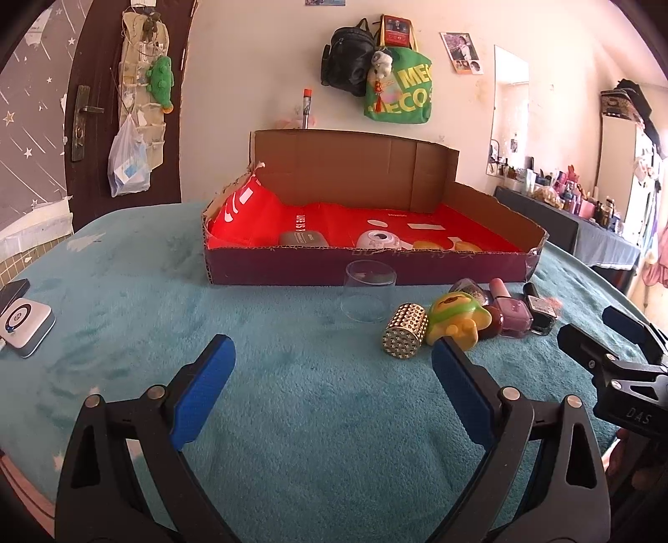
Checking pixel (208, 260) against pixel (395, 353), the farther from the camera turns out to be pixel (208, 260).
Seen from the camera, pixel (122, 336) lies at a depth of 13.5 cm.
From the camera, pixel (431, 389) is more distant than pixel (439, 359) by 2.9 cm.
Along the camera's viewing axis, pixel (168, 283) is 20.3 cm out.
